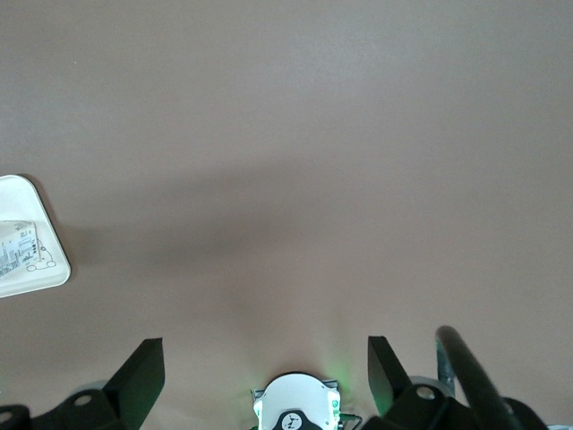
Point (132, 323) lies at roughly 702 millimeters from the camera.
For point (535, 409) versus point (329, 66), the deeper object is point (535, 409).
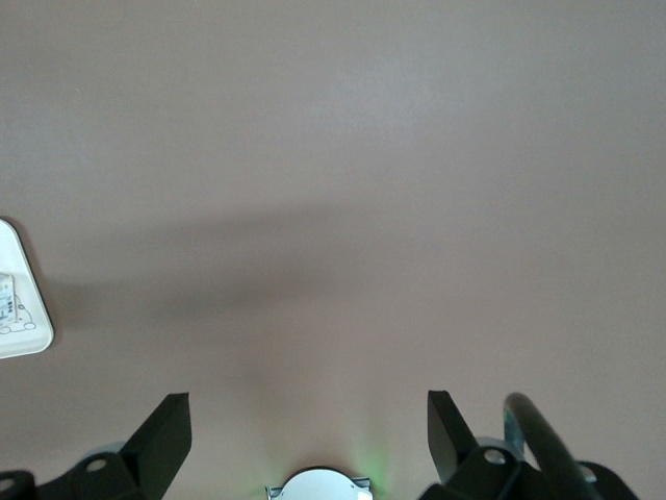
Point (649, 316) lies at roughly 642 millimeters from the camera.
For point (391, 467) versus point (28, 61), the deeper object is point (391, 467).
